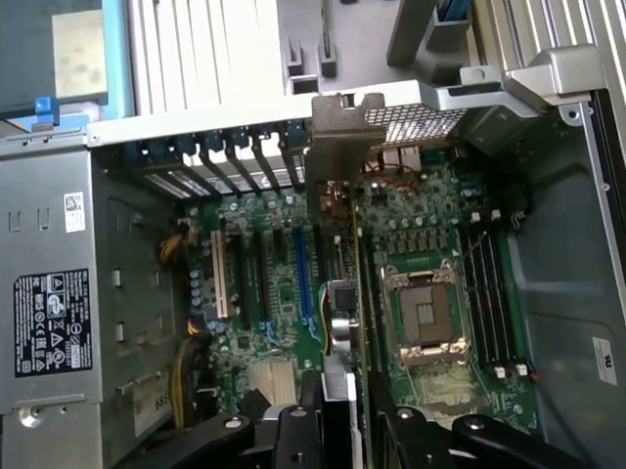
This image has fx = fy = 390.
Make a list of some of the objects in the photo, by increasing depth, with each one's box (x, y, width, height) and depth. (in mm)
- metal computer case: [86, 0, 540, 467]; 245 mm
- green motherboard: [188, 150, 349, 282]; 386 mm
- blue plastic frame: [10, 0, 124, 130]; 397 mm
- gray plastic panel: [278, 0, 140, 92]; 431 mm

